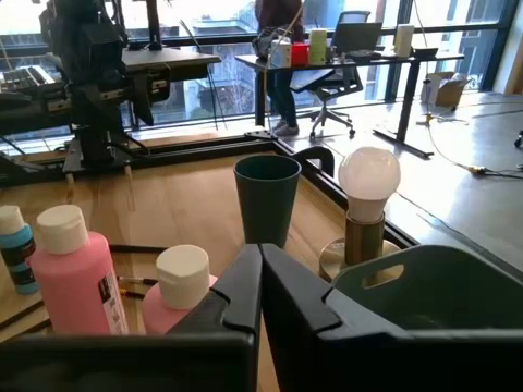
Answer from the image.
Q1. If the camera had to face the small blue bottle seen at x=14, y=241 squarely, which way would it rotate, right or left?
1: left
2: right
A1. 1

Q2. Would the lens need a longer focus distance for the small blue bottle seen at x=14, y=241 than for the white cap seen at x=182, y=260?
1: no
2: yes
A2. 2

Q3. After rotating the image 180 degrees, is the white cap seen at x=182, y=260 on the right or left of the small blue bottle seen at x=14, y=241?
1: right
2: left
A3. 2

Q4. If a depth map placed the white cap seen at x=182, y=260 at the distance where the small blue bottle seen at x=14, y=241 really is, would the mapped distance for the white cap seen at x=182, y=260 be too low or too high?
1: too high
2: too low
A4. 1

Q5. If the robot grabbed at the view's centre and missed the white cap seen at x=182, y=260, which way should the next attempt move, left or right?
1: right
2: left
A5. 2

